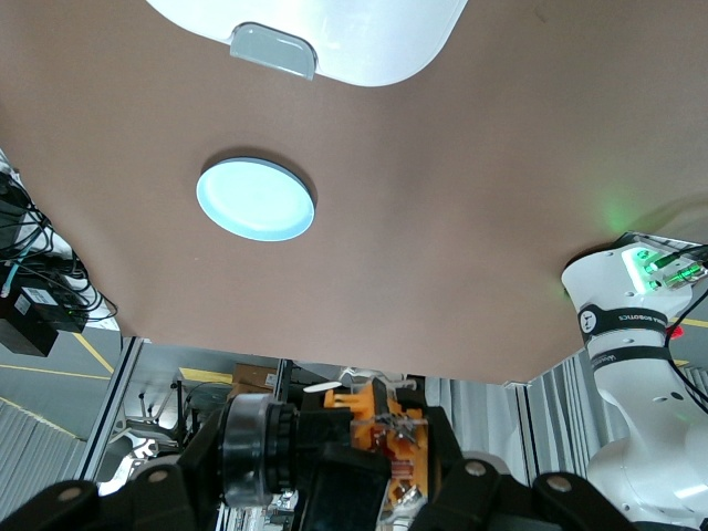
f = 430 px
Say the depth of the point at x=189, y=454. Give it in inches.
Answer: 4.8 inches
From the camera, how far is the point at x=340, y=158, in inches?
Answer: 24.0 inches
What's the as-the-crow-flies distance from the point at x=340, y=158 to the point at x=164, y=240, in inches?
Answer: 16.1 inches
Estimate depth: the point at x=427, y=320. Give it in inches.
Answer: 39.5 inches
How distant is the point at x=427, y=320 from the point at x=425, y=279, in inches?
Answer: 7.1 inches
